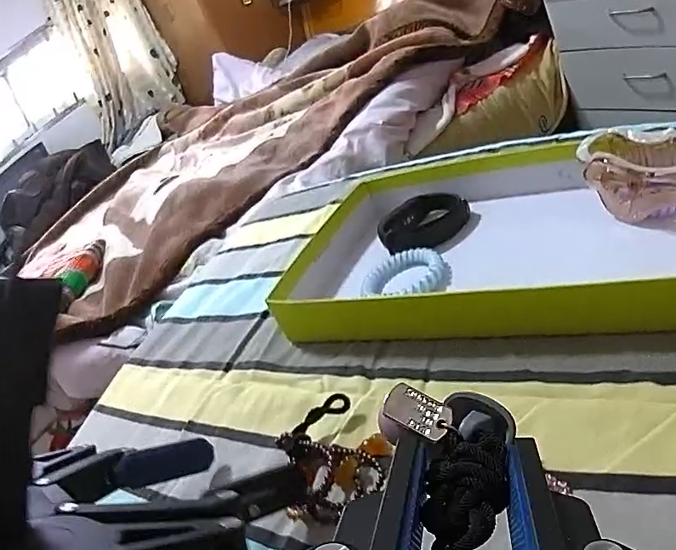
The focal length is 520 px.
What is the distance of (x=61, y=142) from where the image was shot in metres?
2.500

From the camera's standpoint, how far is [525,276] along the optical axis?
277 millimetres

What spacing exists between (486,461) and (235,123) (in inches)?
61.74

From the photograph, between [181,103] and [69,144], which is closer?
[69,144]

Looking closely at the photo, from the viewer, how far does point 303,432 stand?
0.247 metres

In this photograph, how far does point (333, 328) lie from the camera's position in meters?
0.303

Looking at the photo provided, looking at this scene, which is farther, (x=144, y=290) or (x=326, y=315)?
(x=144, y=290)

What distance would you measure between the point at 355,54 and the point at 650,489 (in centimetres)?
140.5

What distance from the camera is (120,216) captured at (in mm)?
1212

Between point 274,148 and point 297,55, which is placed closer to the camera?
point 274,148

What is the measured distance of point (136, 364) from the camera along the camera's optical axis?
1.400ft

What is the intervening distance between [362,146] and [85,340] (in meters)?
0.503

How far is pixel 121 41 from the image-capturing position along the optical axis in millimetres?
2499

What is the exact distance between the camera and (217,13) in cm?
206.5

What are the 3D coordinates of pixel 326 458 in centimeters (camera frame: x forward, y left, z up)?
(23.1, 0.8, -8.3)

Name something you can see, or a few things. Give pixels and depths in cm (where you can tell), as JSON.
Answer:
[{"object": "metal tag", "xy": [418, 413], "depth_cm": 11.8}, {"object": "knotted black cord necklace", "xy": [465, 502]}]

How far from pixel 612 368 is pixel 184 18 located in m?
2.549

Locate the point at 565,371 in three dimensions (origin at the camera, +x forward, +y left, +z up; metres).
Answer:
(0.213, -0.100, -0.042)
